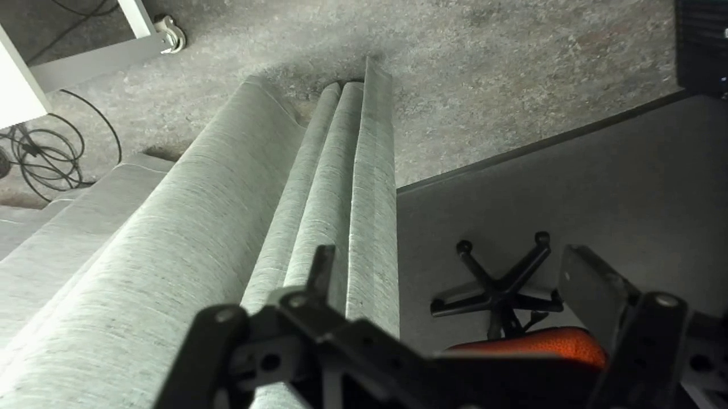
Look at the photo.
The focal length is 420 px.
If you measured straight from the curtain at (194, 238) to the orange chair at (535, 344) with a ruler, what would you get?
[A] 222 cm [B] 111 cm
[B] 111 cm
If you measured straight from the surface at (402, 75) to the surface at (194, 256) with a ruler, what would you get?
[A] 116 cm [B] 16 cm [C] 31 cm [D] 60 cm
[A] 116 cm
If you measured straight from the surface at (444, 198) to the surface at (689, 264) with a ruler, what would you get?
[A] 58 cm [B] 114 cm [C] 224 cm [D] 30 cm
[B] 114 cm
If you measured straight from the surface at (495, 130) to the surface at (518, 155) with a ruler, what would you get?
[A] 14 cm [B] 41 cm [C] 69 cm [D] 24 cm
[A] 14 cm
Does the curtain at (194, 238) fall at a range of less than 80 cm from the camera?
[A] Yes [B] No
[A] Yes
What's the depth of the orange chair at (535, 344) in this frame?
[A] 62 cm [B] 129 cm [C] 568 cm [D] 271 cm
[B] 129 cm
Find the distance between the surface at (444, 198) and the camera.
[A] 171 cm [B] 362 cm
[A] 171 cm
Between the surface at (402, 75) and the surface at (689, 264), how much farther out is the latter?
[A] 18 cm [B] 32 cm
[B] 32 cm
